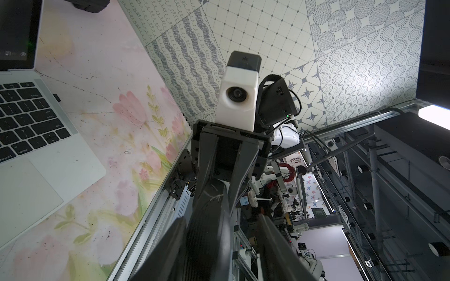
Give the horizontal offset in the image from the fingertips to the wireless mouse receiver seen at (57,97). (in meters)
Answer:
About 0.315 m left, I think.
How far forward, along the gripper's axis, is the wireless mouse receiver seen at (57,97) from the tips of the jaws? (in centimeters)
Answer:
About 23.9 cm.
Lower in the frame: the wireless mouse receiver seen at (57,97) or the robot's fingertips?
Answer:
The robot's fingertips are lower in the frame.
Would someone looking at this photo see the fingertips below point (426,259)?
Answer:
No.
